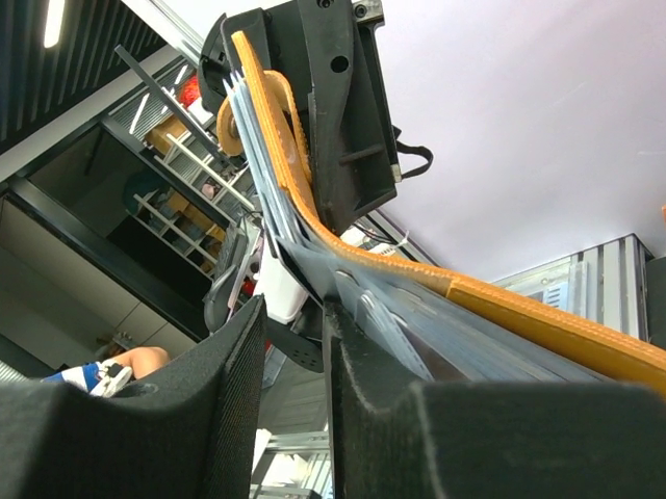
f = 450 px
Is point (406,122) nearer to the point the photo was taken from than the cards at (278,198)?
nope
What is the distance between the camera and point (280,402), in feet? Digits only.
10.4
The cards at (278,198) and point (280,402): distance, in feet? Digits only.
10.7
which of point (106,265) and point (523,288) does the camera see from farther away
point (106,265)
Distance between point (305,384) and point (8,309) please
I need it in feet. Digits only.
9.5
How far off is point (8,309) from whoever took this picture, in feet? Digits only.
12.8
Point (305,384): less than 8 ft from camera?
nope
Report the depth value at point (426,226). I need it in feet. Digits only.
2.6
